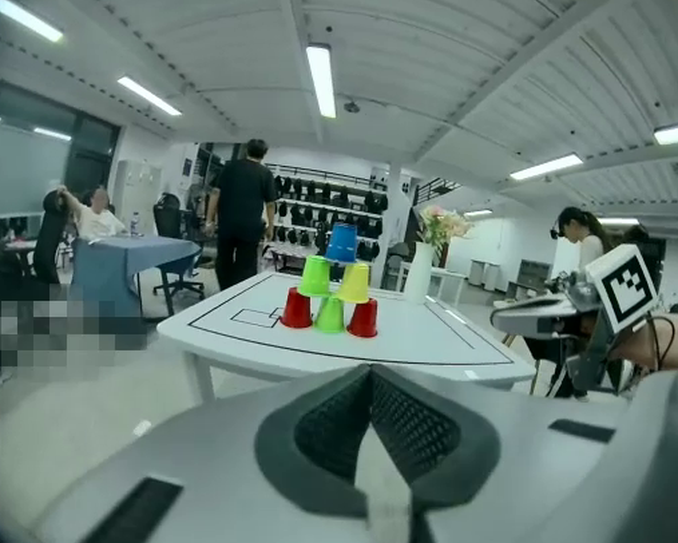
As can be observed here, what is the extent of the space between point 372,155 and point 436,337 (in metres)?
4.08

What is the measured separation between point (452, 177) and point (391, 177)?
4.408 ft

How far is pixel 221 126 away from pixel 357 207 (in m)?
3.24

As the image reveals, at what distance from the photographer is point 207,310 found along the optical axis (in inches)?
16.72

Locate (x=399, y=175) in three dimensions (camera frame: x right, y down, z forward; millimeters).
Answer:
(1173, -1927, 3661)

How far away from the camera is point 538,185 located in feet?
8.61

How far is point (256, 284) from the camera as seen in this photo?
0.69 metres

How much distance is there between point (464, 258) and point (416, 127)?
389.5 centimetres

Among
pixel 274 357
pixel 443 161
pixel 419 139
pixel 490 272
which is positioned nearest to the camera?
pixel 274 357

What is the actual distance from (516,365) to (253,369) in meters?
0.54

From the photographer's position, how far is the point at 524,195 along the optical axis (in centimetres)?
327.5

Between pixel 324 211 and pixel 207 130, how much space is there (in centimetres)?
349.7

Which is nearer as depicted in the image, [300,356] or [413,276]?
[300,356]

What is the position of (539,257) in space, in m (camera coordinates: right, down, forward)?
(4.282, -0.276, 3.093)

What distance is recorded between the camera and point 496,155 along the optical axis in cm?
251.1

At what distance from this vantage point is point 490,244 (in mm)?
4386

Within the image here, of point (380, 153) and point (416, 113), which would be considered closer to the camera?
point (416, 113)

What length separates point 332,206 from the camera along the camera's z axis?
3.35m

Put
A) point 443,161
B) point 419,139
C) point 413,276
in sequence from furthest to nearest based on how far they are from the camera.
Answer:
point 443,161 → point 419,139 → point 413,276

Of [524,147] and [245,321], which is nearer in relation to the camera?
[245,321]

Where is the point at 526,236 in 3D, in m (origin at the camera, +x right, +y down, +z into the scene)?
(4.227, -0.796, 3.399)

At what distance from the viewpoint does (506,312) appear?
19.4cm

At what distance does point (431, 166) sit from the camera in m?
3.57
